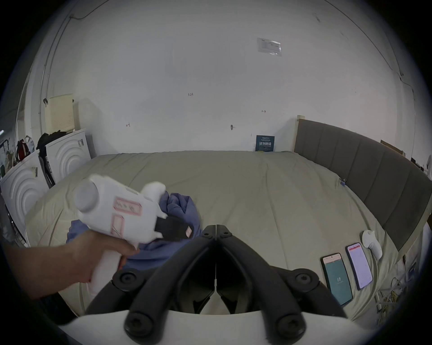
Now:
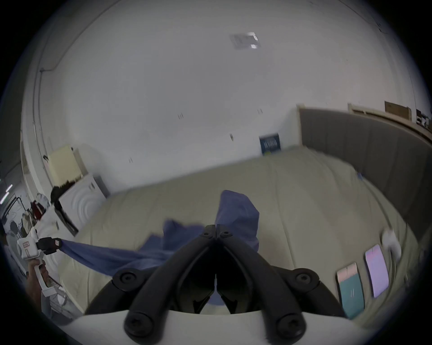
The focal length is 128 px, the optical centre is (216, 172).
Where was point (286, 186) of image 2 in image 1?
[275, 176]
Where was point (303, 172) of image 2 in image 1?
[292, 170]
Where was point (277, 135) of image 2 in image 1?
[273, 137]
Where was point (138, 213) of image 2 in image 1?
[123, 172]
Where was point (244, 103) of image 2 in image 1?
[251, 100]
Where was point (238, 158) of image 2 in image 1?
[232, 149]
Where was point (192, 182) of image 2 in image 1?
[184, 157]
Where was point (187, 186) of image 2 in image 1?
[179, 159]
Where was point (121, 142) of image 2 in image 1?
[124, 105]
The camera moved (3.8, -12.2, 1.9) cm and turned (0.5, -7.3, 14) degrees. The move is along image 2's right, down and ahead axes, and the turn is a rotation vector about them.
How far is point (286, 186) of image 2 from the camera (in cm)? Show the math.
Same point in image 1: (275, 176)
Lens distortion: too large to triangulate
Depth by eye: about 53.8 cm
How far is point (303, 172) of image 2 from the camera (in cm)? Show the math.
Same point in image 1: (292, 170)
Lens distortion: too large to triangulate
Depth by eye: about 57.2 cm
